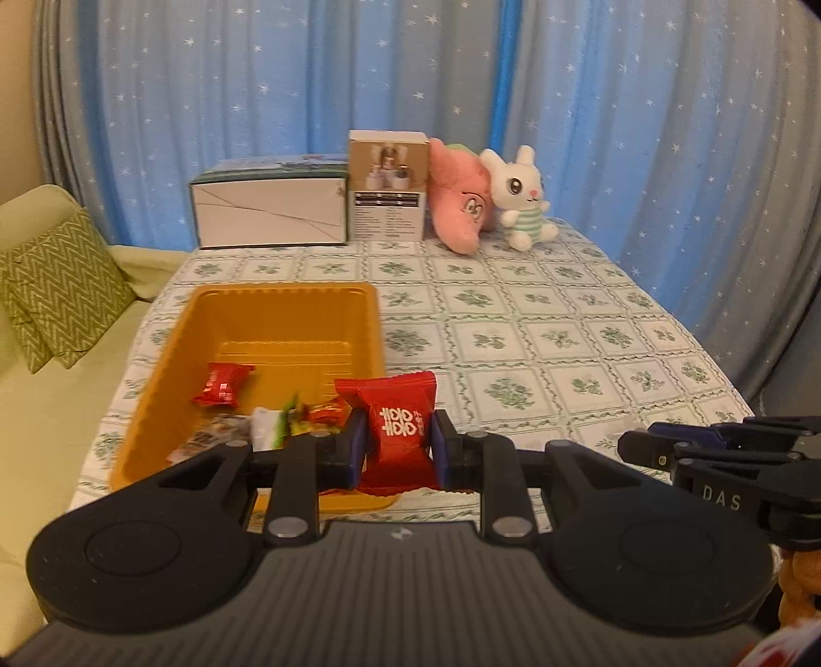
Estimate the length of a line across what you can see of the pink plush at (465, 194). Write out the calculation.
Real span ≈ 11.2 cm
Edges: (428, 198), (490, 192)
Apparent span = √((490 - 428)² + (198 - 192)²) = 62 px
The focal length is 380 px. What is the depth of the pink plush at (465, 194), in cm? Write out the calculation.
Depth = focal length × real span / apparent span = 380 × 11.2 / 62 = 68.6 cm
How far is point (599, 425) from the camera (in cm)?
35.7
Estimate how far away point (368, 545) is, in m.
0.056
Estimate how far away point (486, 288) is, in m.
0.557
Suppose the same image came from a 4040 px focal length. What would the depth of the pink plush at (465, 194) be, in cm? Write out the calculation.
Depth = focal length × real span / apparent span = 4040 × 11.2 / 62 = 729.8 cm
